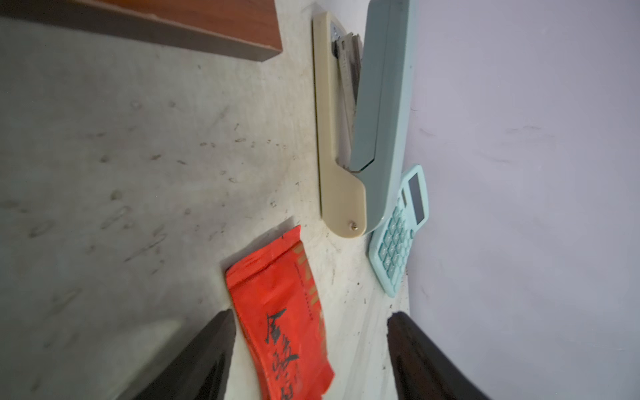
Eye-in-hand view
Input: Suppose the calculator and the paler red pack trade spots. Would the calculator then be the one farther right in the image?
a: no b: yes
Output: a
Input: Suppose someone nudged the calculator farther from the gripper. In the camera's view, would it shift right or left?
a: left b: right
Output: b
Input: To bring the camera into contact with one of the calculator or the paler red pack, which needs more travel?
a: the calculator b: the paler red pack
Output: a
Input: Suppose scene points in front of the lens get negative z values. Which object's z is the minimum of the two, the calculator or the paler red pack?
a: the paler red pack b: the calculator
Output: b
